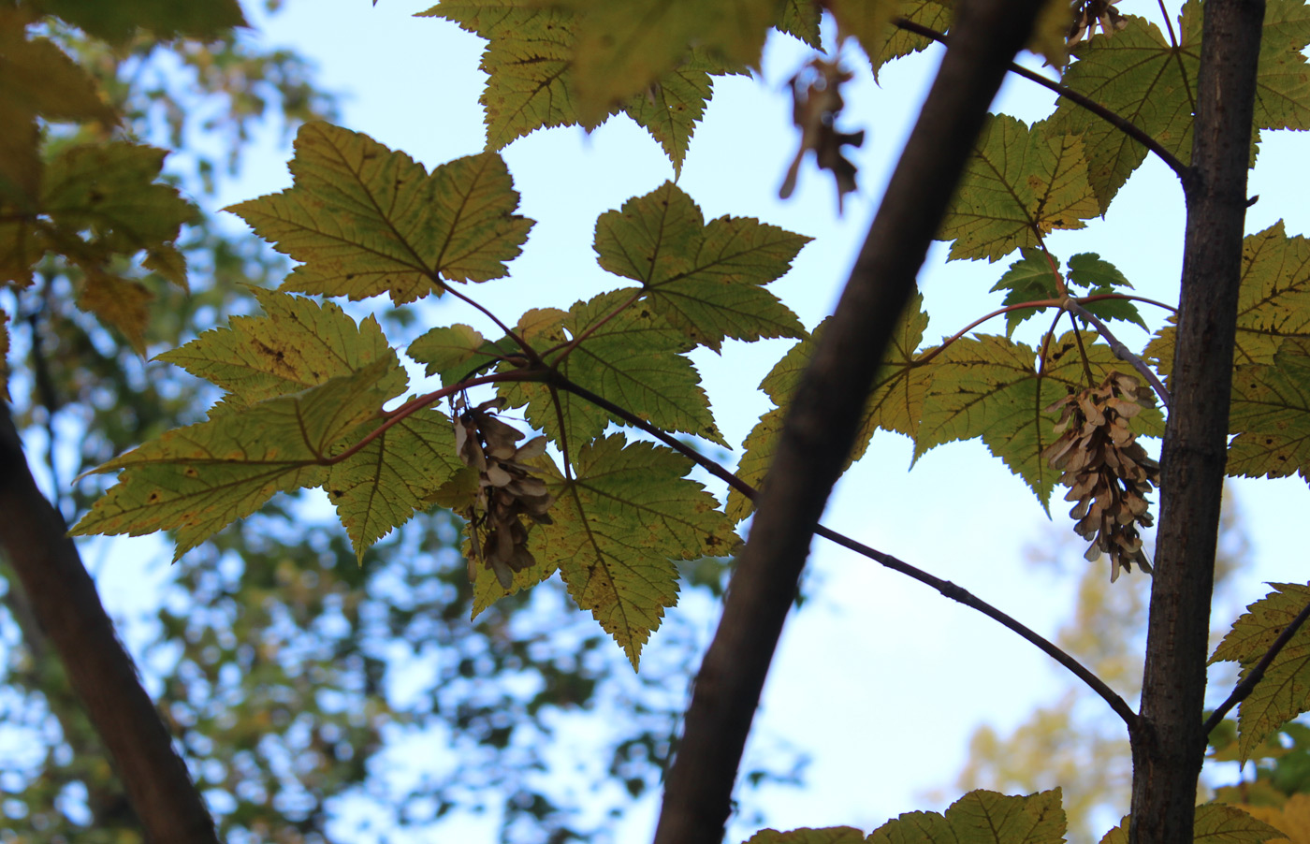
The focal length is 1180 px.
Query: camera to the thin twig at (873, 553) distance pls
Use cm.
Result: 53.6 centimetres
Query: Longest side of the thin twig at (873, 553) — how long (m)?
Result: 0.297 metres
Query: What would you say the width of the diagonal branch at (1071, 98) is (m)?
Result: 0.005 metres
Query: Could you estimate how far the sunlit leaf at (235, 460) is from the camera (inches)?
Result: 19.3 inches
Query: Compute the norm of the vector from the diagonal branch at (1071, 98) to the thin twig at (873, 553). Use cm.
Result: 22.9 centimetres
